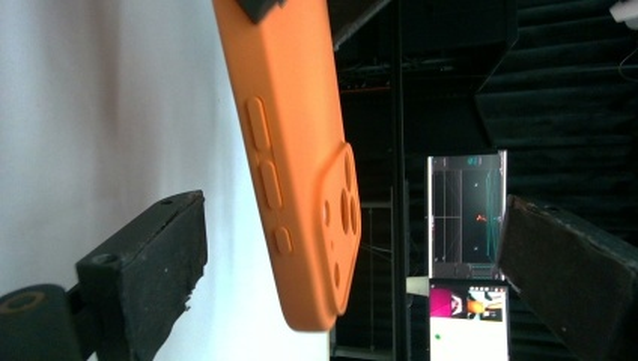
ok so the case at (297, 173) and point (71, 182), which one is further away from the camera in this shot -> Point (71, 182)
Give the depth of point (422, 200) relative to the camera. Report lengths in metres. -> Approx. 1.484 meters
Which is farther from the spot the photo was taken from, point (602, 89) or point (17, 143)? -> Point (602, 89)
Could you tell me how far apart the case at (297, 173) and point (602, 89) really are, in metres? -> Approx. 1.833 meters
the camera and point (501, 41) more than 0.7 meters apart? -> Yep
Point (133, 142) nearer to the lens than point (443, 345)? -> Yep
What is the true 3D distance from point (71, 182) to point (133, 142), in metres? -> Approx. 0.031 meters
